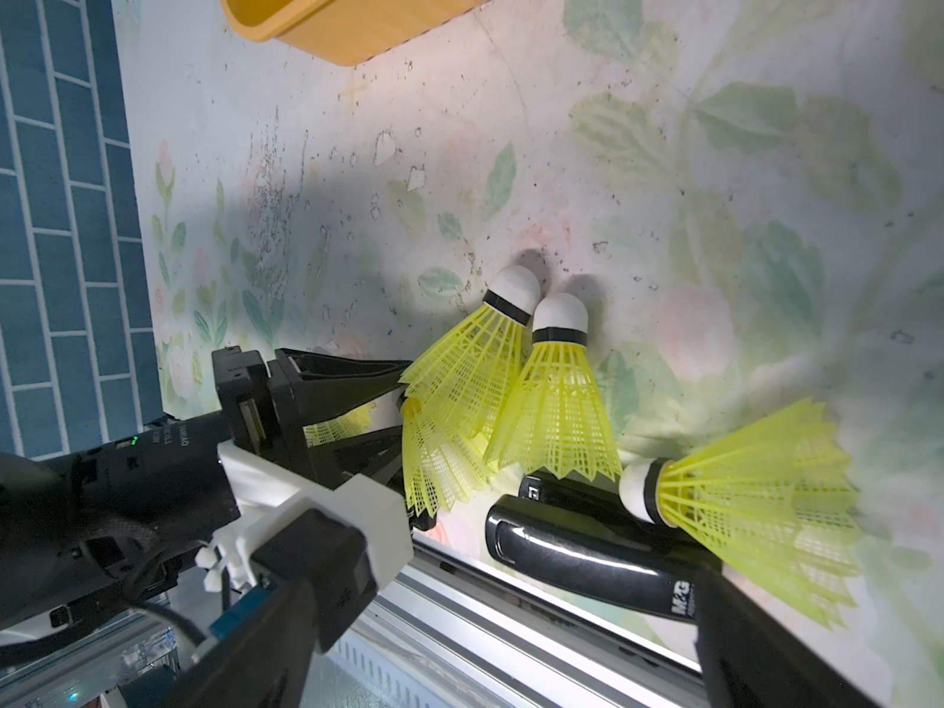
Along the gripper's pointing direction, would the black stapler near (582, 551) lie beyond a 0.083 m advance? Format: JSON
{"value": false}
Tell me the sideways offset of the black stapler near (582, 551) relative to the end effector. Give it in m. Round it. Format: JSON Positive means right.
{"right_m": 0.04}
